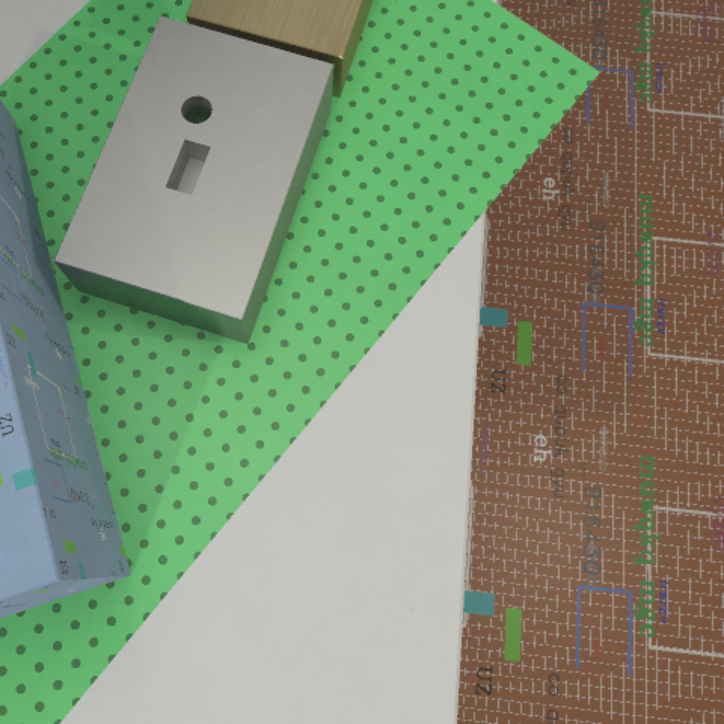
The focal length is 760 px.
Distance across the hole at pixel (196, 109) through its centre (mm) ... 16
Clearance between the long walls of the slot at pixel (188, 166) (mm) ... 14
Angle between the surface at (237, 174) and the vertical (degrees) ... 90
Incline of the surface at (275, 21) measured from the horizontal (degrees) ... 0
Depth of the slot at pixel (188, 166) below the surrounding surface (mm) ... 18
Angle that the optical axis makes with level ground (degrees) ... 75
